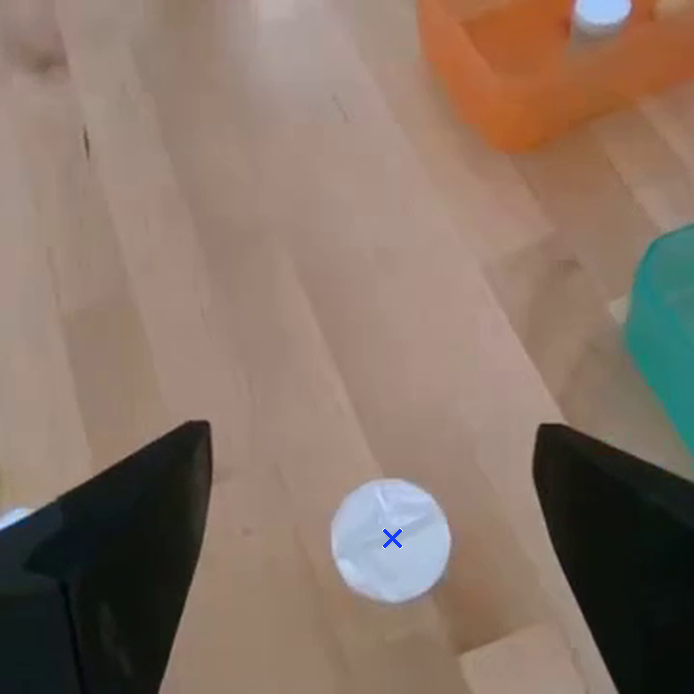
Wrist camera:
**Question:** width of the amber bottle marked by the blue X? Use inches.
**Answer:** 1.7 inches

